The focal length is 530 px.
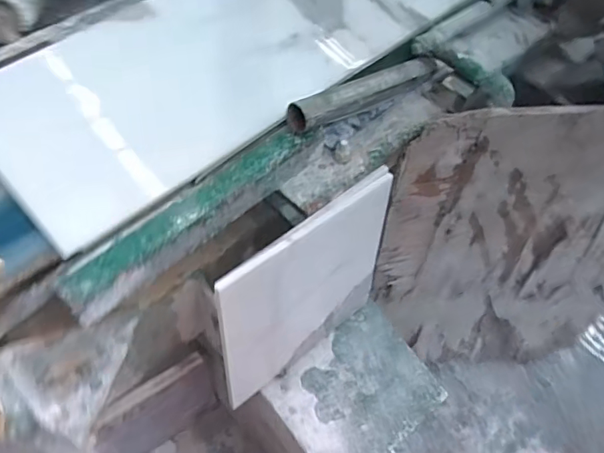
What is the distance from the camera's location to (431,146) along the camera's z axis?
0.76 meters

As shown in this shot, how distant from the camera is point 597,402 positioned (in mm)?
1295

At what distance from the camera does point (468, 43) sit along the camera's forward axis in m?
0.85

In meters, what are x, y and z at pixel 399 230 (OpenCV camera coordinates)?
(0.163, 0.006, 0.895)

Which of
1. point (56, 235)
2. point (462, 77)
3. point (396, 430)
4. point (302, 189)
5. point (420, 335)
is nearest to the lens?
point (56, 235)

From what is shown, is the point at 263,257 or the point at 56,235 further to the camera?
the point at 263,257

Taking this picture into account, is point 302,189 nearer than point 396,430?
Yes

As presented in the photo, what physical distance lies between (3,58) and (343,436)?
2.464 ft

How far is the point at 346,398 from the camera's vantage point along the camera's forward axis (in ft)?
2.92

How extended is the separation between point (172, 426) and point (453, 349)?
26.02 inches

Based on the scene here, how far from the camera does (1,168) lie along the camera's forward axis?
60.7cm

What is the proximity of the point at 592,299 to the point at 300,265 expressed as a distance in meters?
0.76

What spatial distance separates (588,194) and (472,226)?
0.628ft

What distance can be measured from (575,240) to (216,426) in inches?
32.75

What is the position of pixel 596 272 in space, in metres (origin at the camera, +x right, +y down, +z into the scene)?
(0.573, 0.090, 1.039)

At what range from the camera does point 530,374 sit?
129.5 cm

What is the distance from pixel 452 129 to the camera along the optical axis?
0.73 m

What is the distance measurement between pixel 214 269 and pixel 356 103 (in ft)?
1.01

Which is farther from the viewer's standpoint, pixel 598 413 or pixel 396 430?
pixel 598 413

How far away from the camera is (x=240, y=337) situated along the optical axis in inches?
27.01

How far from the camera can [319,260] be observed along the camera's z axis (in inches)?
28.60

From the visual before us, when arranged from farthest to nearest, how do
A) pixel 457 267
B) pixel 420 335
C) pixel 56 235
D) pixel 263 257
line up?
pixel 420 335
pixel 457 267
pixel 263 257
pixel 56 235

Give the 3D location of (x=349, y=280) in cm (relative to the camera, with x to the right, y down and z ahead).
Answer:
(7.8, 8.7, 86.5)
